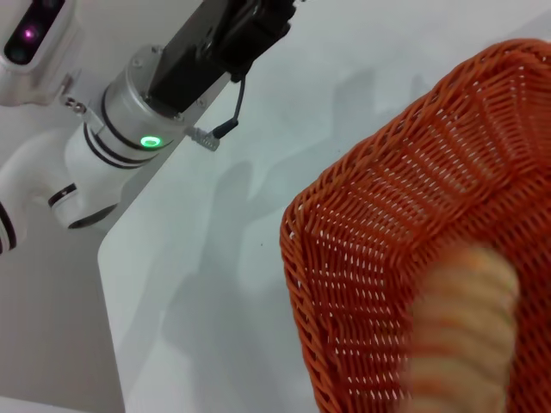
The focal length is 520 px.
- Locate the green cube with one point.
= not visible
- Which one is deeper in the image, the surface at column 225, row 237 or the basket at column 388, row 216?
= surface at column 225, row 237
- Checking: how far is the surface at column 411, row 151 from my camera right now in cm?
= 35.9
